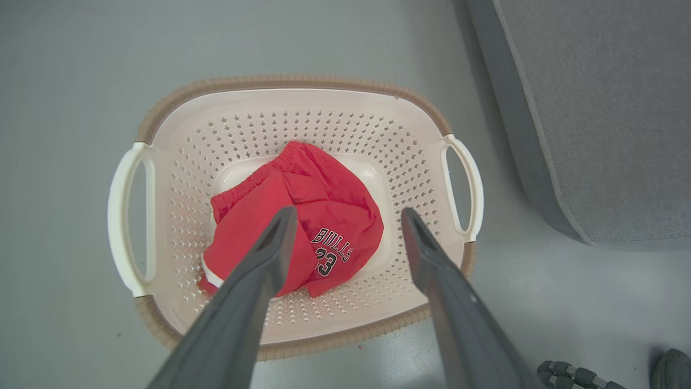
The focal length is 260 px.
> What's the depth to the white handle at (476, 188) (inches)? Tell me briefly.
Approximately 10.2 in.
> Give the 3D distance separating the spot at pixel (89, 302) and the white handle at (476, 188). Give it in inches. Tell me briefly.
Around 18.3 in.
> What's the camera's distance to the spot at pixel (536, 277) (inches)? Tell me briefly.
18.3 in.
